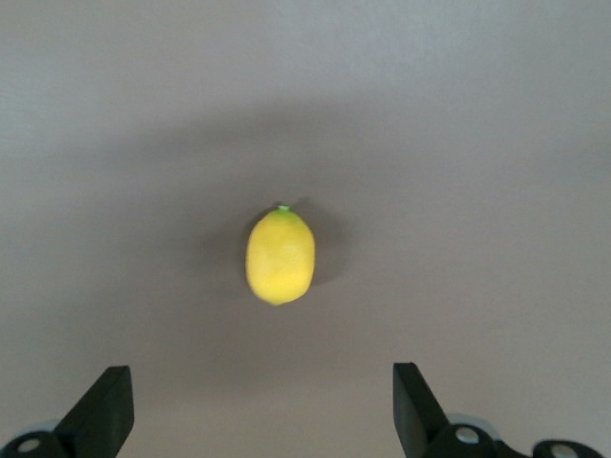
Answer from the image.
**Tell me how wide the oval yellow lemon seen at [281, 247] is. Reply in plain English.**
62 mm

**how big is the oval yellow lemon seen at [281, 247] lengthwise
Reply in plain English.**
Looks like 90 mm.

